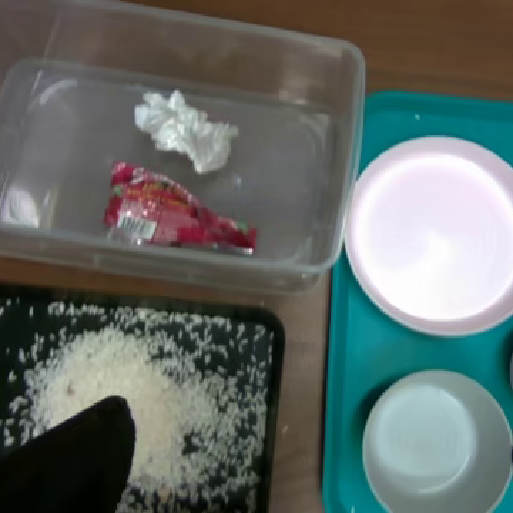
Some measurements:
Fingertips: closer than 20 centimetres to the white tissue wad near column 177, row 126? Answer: No
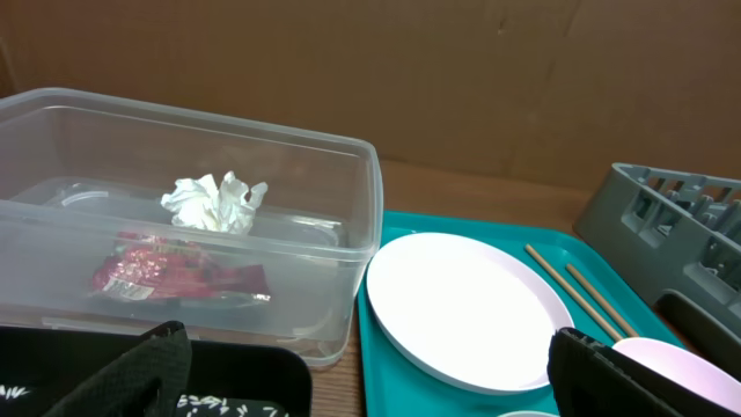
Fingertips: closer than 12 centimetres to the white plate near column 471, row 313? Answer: No
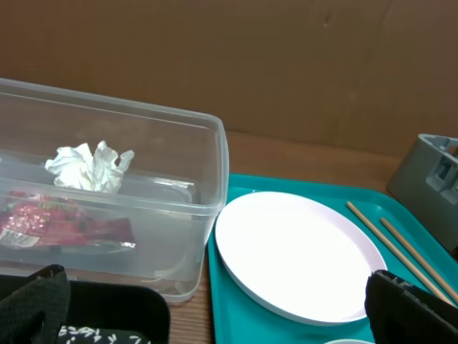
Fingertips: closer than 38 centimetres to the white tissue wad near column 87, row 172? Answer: Yes
